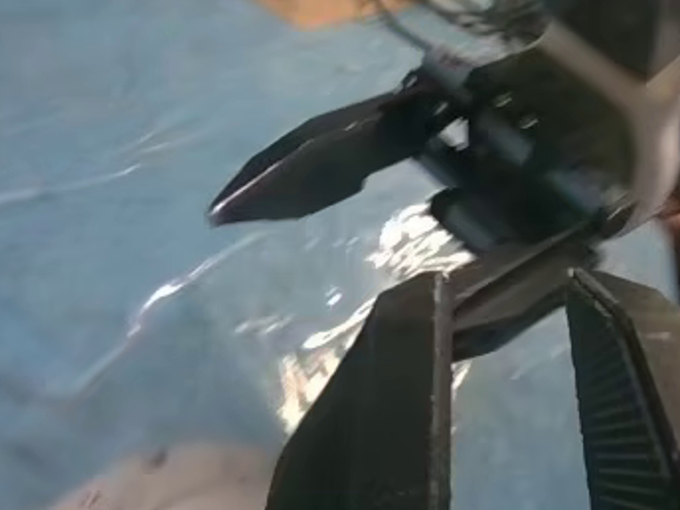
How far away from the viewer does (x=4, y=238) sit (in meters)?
0.277

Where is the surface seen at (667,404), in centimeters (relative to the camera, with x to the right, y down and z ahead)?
(2.9, 1.3, 6.6)

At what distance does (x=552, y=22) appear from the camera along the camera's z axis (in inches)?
8.10

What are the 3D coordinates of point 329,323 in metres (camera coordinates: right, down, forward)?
(-0.004, 0.029, 0.331)

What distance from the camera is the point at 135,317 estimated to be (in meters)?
0.278

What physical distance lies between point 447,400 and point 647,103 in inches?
6.08

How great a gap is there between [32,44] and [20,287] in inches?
7.15

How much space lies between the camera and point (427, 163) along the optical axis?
0.748 feet

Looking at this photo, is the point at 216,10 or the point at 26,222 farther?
the point at 216,10

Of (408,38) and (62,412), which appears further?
(408,38)

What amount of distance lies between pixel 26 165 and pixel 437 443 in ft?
0.945

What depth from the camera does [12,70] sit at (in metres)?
0.368

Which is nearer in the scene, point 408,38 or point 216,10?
point 216,10

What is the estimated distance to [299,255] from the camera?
36.3 cm

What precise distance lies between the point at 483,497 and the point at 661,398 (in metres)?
0.233

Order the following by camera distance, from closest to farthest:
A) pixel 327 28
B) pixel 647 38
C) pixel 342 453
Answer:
1. pixel 342 453
2. pixel 647 38
3. pixel 327 28

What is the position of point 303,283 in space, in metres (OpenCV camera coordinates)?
(-0.015, 0.012, 0.346)

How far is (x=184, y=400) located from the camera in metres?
0.257

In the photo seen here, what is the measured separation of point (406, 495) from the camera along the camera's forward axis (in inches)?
2.42

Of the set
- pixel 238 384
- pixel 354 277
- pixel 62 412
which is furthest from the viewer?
pixel 354 277

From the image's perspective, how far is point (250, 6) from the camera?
1.992 ft

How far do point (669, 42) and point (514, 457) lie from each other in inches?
7.56
